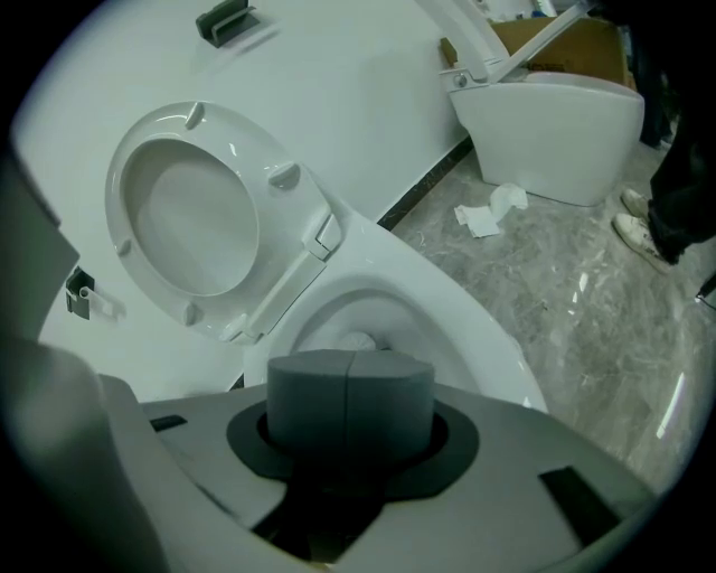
which farther point <442, 139> or the toilet bowl near <453, 301>: Point <442, 139>
distance from camera to point <427, 249>: 62.8 cm
proximity winner point <242, 302> vs point <434, 260>: Point <242, 302>
deeper of point <384, 347> and point <294, 322>: Point <384, 347>
estimated 3D distance, point <434, 260> to the toilet bowl near <453, 301>: 51.2 cm
point <272, 301> camera range: 25.9 cm
range point <427, 249> to point <272, 301>: 58.4 cm
